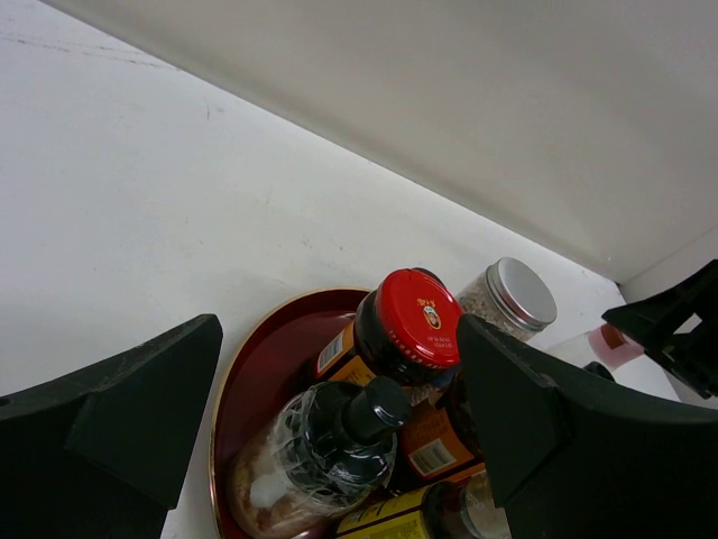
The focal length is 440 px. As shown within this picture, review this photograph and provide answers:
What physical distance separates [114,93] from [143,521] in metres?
0.46

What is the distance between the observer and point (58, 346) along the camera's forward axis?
0.27 meters

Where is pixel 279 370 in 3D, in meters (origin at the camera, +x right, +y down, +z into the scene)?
(-0.056, 0.074, 0.343)

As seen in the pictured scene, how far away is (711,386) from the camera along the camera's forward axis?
395 mm

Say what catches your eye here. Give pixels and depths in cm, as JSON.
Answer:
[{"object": "red-lidded jar", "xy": [413, 326], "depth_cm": 24.7}, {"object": "silver-lidded jar", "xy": [516, 294], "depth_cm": 29.9}, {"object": "black-capped bottle", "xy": [342, 432], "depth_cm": 20.2}]

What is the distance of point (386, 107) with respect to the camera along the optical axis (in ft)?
1.99

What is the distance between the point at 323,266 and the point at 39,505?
1.249 ft

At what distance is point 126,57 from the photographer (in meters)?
0.48

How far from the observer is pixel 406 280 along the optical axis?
0.27 m

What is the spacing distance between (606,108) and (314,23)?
0.42 metres

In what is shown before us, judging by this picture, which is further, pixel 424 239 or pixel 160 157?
pixel 424 239

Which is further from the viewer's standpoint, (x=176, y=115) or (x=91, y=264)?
(x=176, y=115)

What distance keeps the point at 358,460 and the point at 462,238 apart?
48.2 centimetres

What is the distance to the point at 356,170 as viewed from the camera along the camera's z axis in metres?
0.59

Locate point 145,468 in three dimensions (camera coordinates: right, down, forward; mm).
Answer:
(-46, 43, 97)

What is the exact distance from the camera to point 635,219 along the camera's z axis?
77.1 cm

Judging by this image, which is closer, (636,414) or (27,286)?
(636,414)

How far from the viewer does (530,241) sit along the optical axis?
75.6cm
